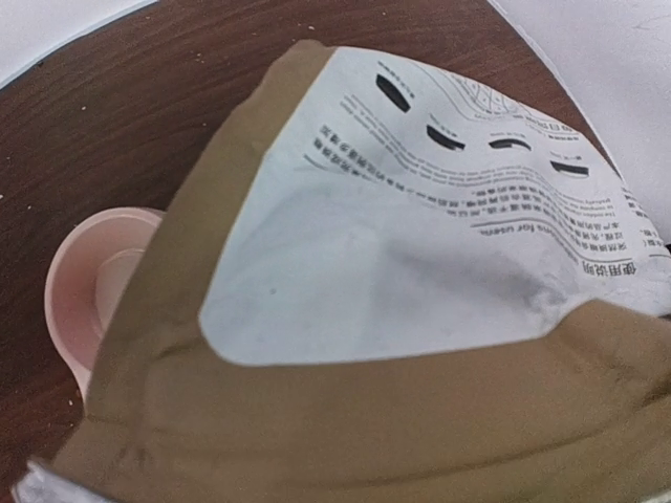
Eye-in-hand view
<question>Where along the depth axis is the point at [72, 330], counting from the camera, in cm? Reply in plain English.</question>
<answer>Measured from the camera, the point at [72, 330] is 22 centimetres away.</answer>
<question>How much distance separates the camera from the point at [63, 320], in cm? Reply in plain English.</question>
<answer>Measured from the camera, the point at [63, 320] is 22 centimetres away.</answer>
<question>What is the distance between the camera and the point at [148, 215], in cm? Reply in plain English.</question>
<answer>The point at [148, 215] has a depth from the camera of 24 centimetres.</answer>
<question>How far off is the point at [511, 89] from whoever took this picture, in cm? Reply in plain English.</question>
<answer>The estimated depth of the point at [511, 89] from the camera is 40 centimetres.</answer>
